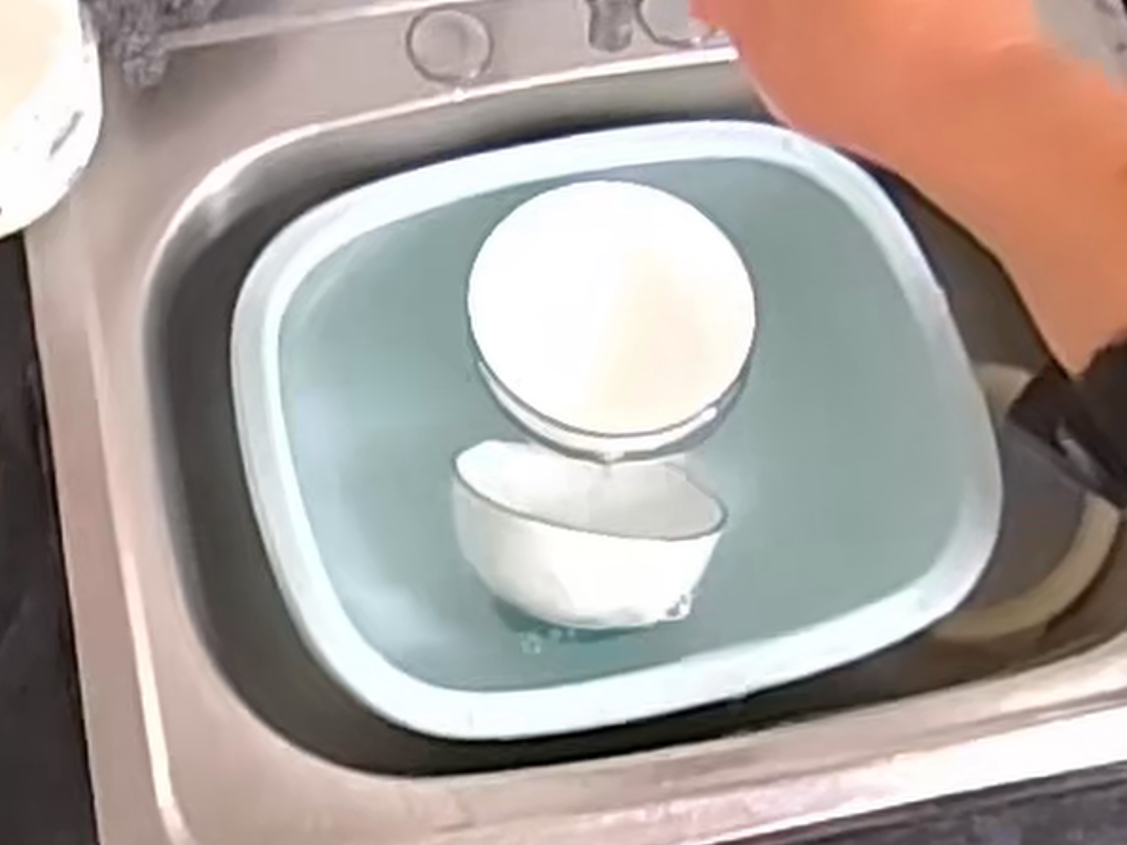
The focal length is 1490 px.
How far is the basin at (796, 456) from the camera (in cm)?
65.8
